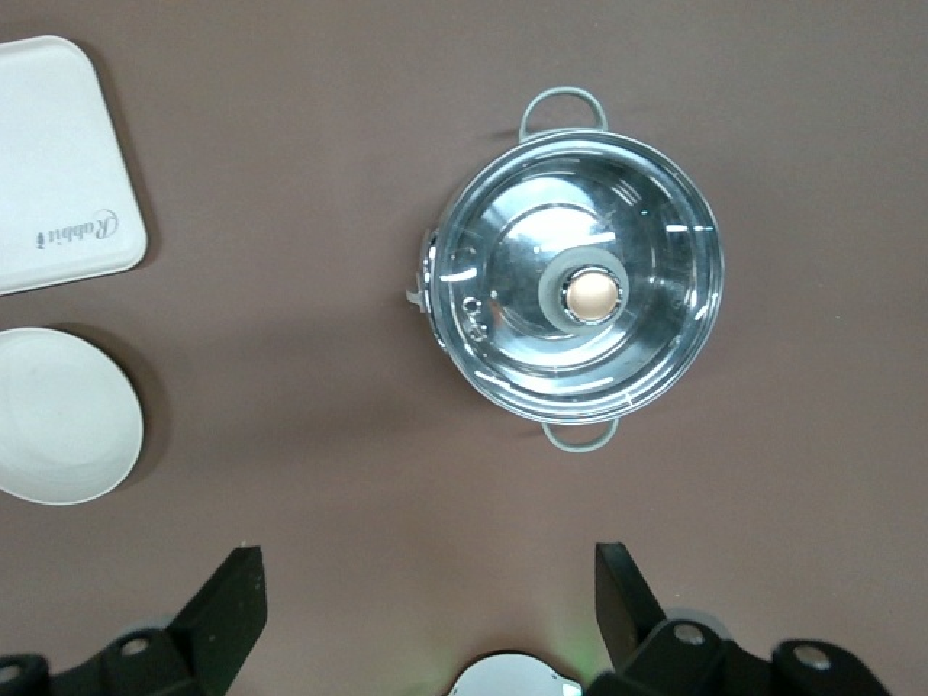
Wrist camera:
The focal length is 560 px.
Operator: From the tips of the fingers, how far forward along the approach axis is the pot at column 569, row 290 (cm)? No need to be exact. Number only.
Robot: 26
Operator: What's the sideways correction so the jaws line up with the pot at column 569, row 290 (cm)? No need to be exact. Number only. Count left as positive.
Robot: -9
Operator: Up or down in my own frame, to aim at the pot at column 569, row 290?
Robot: up
